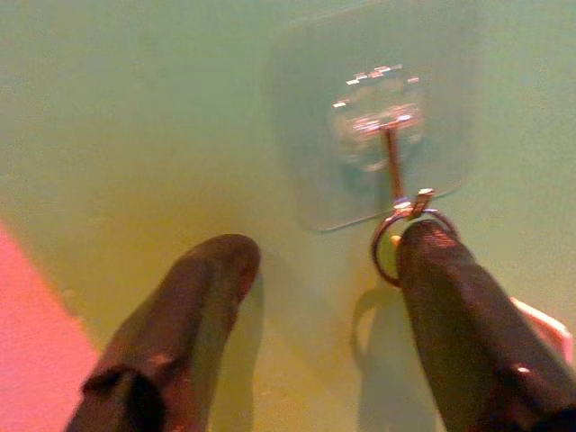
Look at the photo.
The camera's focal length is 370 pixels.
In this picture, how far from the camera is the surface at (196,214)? 97 mm
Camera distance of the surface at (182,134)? 89 mm
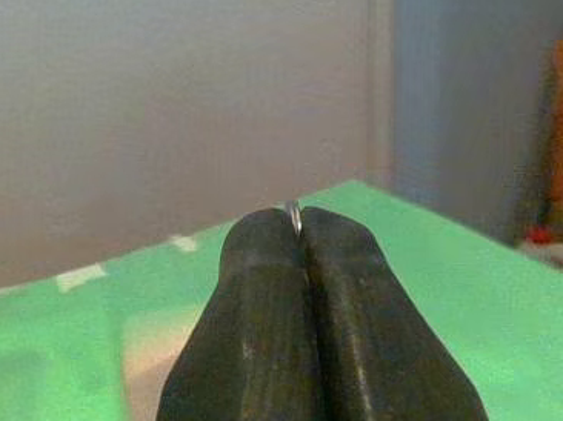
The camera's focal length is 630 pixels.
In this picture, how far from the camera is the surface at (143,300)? 566 mm
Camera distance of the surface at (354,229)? 90 mm
